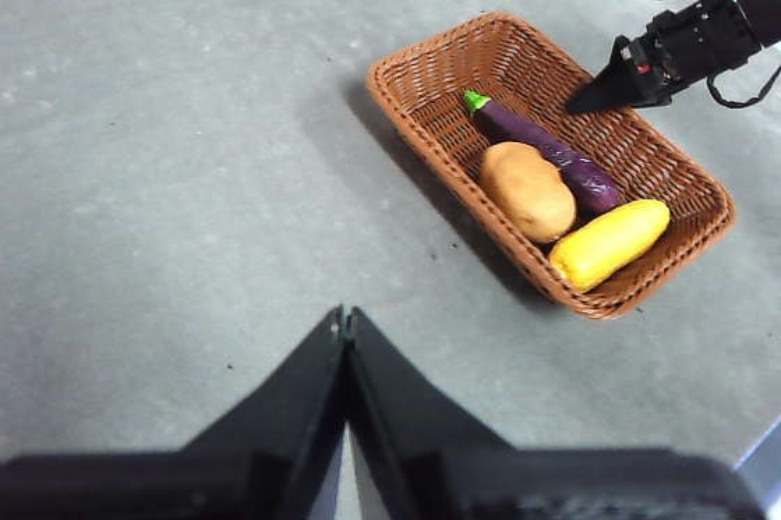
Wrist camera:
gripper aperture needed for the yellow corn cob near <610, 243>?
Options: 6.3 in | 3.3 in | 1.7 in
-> 1.7 in
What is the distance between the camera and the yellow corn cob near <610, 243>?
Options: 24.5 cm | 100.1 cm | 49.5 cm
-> 49.5 cm
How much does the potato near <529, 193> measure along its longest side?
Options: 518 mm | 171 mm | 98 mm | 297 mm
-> 98 mm
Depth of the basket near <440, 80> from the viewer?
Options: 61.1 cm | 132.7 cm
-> 61.1 cm
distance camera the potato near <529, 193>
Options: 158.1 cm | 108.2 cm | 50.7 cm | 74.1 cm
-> 50.7 cm
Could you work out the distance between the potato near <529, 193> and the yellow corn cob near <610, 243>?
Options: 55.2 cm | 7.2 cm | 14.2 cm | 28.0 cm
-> 7.2 cm
